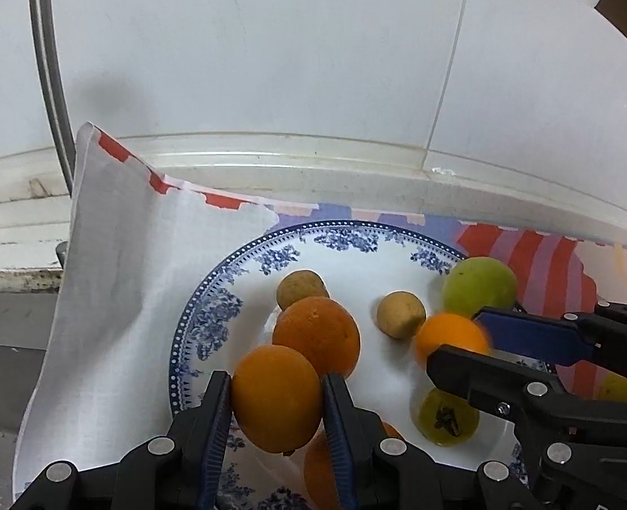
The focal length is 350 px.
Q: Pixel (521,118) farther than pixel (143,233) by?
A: 5.5 cm
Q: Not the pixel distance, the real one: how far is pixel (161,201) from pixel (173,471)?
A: 17.3 cm
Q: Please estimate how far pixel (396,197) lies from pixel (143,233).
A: 18.4 cm
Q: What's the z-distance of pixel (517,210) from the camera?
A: 28.6 cm
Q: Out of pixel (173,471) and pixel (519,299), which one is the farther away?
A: pixel (519,299)
